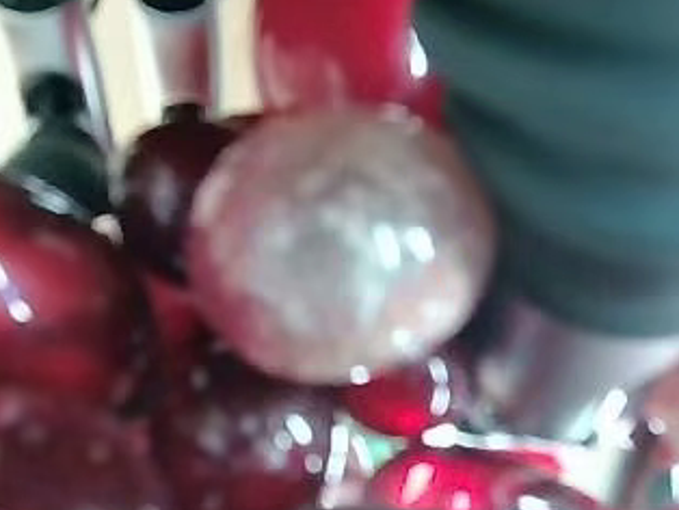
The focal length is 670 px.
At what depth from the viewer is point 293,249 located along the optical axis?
6.6cm

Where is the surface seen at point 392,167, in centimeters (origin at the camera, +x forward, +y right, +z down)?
(6.3, 0.5, -0.8)

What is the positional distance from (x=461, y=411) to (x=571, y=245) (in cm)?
3.7

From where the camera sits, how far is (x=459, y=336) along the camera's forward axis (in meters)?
0.08

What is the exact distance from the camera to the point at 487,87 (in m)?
0.06

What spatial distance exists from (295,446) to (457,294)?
0.03m

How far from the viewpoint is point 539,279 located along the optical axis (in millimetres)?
68

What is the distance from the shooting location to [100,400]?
0.07 m

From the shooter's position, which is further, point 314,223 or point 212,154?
point 212,154

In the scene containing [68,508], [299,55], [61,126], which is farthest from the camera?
[61,126]

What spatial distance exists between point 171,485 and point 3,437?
19 millimetres

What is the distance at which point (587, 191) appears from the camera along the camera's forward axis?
5.9 cm

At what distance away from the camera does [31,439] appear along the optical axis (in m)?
0.06

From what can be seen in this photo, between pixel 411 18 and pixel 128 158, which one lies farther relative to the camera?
pixel 128 158

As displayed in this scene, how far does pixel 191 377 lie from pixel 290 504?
1.9cm

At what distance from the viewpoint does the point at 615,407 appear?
0.259 feet

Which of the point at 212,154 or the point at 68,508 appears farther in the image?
the point at 212,154

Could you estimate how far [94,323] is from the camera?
72 millimetres

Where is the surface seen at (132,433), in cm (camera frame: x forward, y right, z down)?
(6.6, -2.1, 1.8)

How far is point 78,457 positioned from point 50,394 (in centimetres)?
1.1

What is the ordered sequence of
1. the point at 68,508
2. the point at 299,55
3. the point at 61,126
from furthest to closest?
the point at 61,126 → the point at 299,55 → the point at 68,508

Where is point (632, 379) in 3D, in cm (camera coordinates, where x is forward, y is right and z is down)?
(7.4, 3.1, 1.3)
